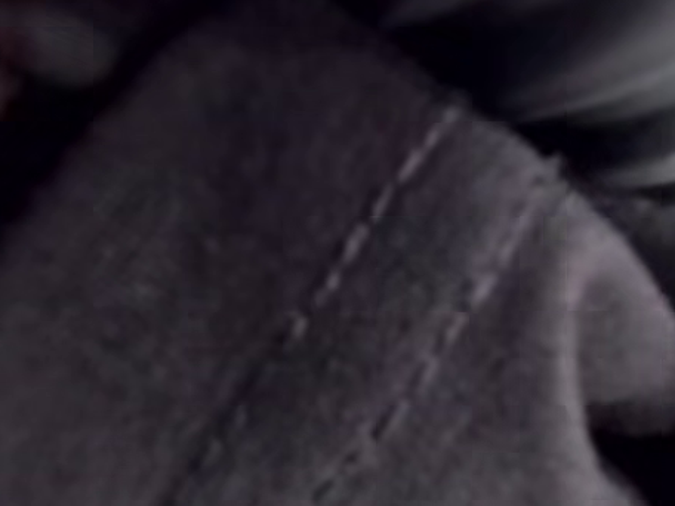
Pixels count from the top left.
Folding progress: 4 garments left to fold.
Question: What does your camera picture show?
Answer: It shows a dim, blurry close-up of dark grey fabric with two lines of stitching running diagonally across it.

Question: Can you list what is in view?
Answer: stitched fabric, blurry background

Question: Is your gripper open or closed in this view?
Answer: can't tell from this view

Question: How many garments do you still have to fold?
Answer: 4 garments

Question: What's the spatial distance between the point at (202, 437) and the point at (194, 114)? Measure in centimetres. A rough figure will do. Digits only.
Answer: 4

